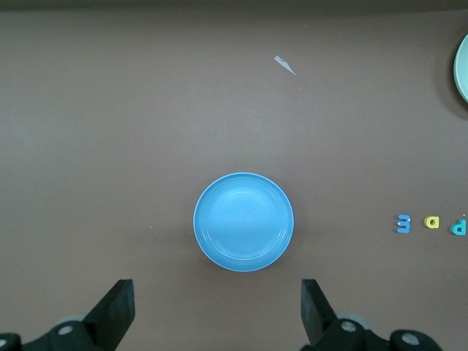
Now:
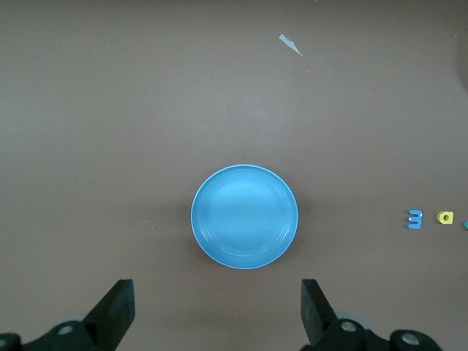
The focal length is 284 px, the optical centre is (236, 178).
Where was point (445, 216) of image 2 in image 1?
[432, 221]
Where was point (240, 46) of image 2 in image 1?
[239, 66]
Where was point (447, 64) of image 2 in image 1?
[426, 82]
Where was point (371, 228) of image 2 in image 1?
[363, 232]
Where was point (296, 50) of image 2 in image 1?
[290, 70]
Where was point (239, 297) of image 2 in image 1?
[239, 300]
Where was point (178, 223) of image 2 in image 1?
[181, 228]
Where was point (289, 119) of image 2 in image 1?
[285, 131]
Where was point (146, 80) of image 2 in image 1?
[154, 96]
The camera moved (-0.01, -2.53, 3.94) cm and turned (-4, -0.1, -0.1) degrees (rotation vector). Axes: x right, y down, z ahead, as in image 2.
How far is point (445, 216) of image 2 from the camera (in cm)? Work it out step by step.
Match in image 1: (432, 221)
Lens distortion: small
With the camera's turn undone = (432, 221) rotated by (4, 0.1, 0.1) degrees = (431, 201)
Parallax in y = 201 - 216 = -15 px
Pixels from centre = 201 - 178 = 23 px
Depth = (focal length × move down - pixels from centre × move ahead) / parallax = (284 × (-2.53) - 23 × 3.94) / (-15) = (-718.52 - 90.62) / (-15) = -809.14 / (-15) = 53.9 cm
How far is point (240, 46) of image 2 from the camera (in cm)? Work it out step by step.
Match in image 1: (239, 66)
Lens distortion: small
With the camera's turn undone = (239, 66) rotated by (4, 0.1, 0.1) degrees = (240, 42)
Parallax in y = 42 - 46 = -4 px, too small to triangulate
Depth ≈ 51.4 cm
